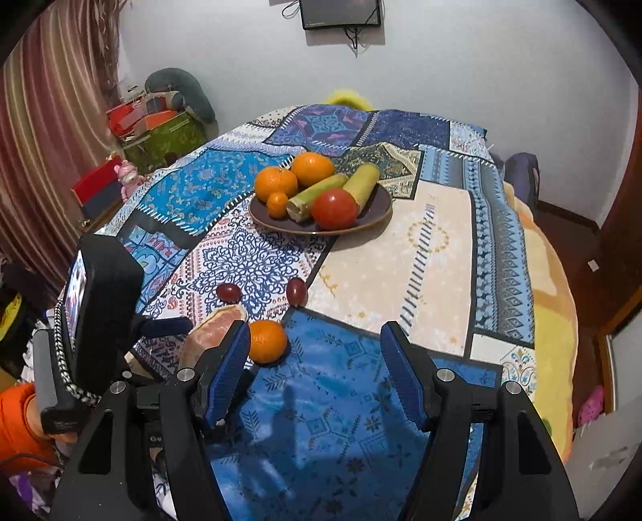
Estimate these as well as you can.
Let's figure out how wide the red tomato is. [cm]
4.9 centimetres
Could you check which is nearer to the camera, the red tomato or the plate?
the red tomato
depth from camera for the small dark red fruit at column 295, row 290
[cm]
23.1 centimetres
